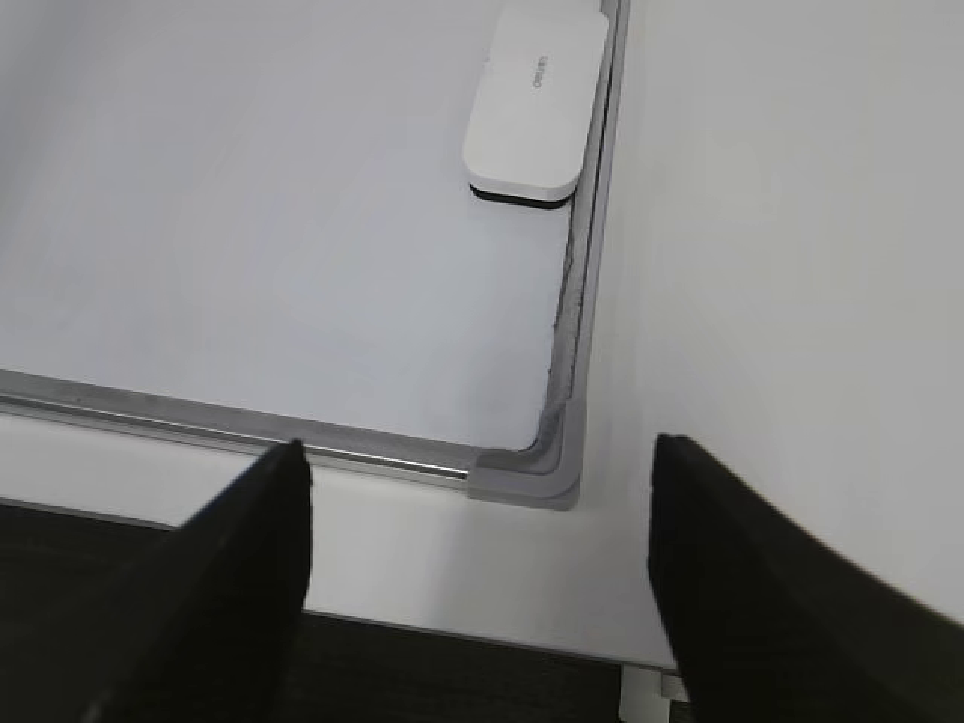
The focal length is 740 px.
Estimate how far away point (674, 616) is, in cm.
10.8
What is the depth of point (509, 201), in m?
0.386
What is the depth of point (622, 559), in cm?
30.6
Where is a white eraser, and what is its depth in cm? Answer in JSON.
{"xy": [527, 136], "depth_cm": 38.8}
